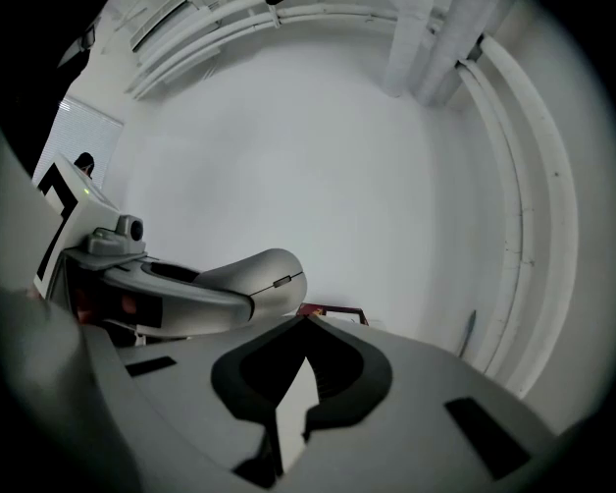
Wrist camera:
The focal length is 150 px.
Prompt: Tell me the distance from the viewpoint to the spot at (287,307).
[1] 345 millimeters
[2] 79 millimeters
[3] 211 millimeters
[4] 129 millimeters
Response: [4]

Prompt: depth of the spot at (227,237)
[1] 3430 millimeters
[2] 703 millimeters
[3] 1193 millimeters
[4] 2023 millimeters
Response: [2]

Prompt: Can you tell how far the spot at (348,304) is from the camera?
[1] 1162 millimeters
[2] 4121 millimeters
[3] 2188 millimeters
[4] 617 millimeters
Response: [4]

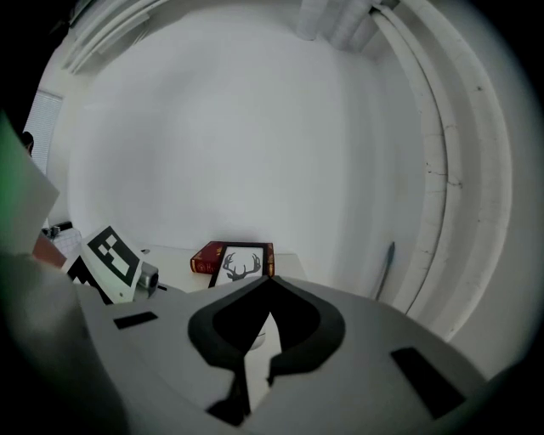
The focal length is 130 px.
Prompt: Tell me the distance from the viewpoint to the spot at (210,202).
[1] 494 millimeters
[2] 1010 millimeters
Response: [1]

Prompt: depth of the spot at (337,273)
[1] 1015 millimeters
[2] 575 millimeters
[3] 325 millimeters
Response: [2]

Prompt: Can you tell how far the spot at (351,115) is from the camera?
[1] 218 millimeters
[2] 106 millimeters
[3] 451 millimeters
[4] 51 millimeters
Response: [3]

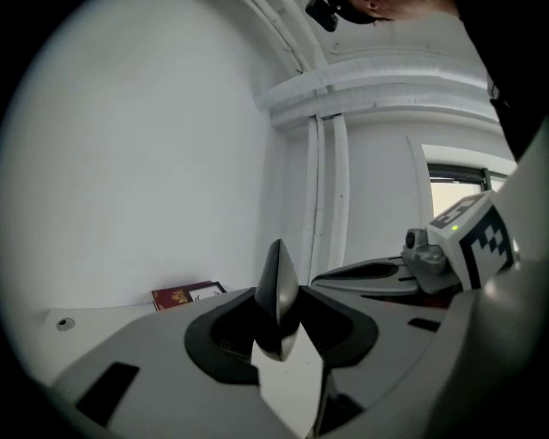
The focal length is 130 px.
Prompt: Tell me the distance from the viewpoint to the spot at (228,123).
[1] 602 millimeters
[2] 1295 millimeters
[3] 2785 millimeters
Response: [1]

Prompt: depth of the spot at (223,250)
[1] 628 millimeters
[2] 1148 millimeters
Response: [1]

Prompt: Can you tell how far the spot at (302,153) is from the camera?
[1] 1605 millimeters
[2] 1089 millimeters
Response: [2]

